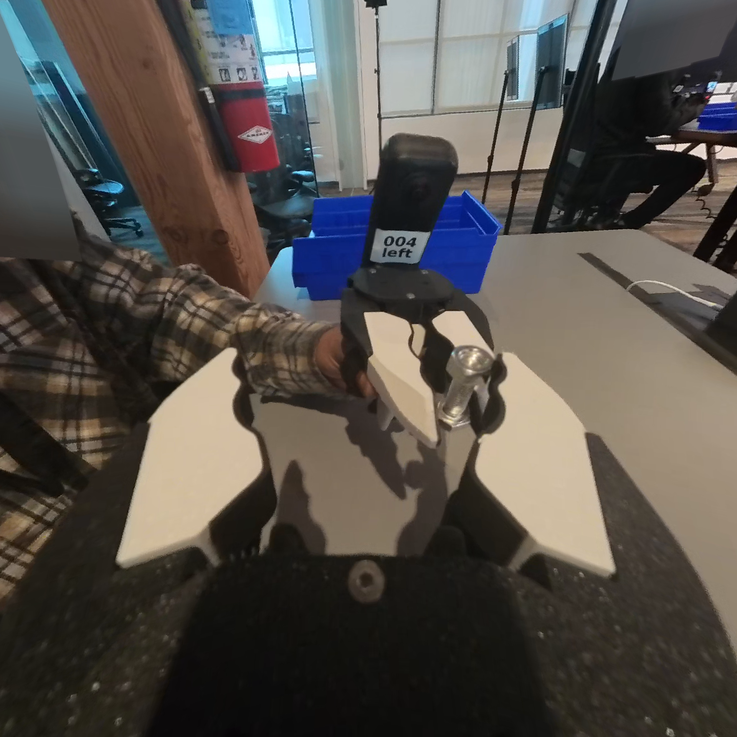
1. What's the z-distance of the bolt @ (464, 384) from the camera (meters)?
Roughly 0.133 m from the viewpoint.
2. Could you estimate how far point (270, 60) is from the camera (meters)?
Roughly 3.610 m.
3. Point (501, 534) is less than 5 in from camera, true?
Yes.
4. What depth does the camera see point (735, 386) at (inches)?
I'd say 12.4 in.
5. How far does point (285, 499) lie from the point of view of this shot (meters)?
The depth is 0.252 m.
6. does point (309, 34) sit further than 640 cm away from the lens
No.
